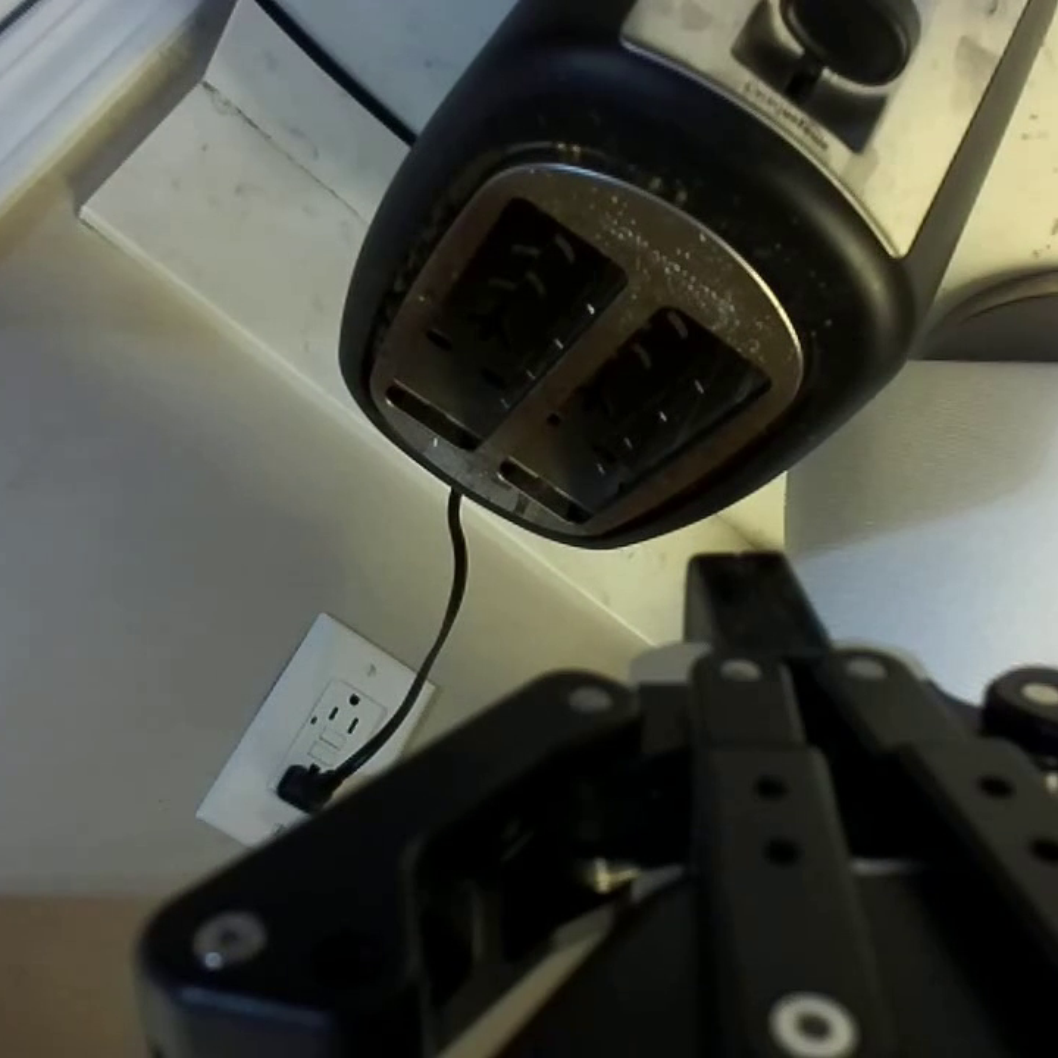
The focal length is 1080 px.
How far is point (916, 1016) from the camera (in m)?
0.080
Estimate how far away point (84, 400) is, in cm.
56.0
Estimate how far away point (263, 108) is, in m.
0.594
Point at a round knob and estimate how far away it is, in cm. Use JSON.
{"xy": [863, 53], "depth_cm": 27.0}
